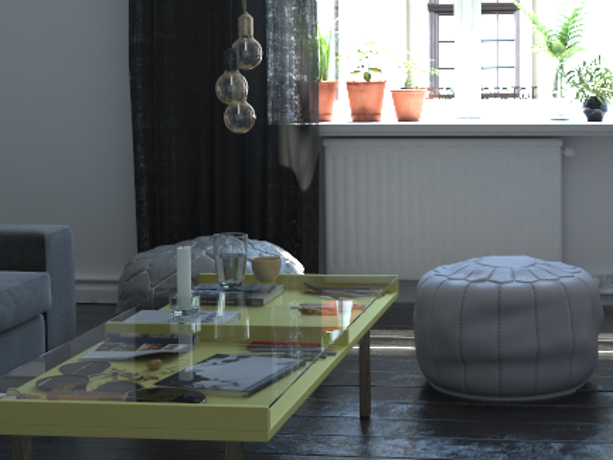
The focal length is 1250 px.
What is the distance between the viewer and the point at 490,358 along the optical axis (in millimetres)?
3747

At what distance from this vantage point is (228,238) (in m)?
3.52

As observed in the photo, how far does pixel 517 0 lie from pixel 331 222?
4.25ft

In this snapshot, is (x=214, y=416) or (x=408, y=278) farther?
(x=408, y=278)

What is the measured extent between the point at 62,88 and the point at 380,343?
188cm

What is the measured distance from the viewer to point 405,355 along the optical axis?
4.41 metres

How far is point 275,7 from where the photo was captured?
16.7 ft

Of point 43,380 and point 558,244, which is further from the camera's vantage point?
point 43,380

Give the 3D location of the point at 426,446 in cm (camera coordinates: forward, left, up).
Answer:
(339, -32, -58)

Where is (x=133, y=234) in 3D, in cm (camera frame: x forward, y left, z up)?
(550, 73, -1)

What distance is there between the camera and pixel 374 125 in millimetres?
5146

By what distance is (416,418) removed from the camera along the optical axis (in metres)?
3.66

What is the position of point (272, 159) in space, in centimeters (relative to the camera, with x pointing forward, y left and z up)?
(518, 14, 29)

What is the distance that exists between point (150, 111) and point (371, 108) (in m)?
0.92

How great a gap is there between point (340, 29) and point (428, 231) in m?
1.08

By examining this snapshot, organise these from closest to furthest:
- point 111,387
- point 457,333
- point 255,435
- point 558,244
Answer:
point 255,435
point 457,333
point 558,244
point 111,387

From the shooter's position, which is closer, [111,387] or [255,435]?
[255,435]

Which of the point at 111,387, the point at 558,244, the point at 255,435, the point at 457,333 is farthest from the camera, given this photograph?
the point at 111,387

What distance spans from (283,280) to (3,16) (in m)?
4.37

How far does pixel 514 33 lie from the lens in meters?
5.47

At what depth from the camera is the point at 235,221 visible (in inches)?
207

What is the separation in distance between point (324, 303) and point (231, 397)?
3.10ft

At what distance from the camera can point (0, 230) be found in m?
4.27
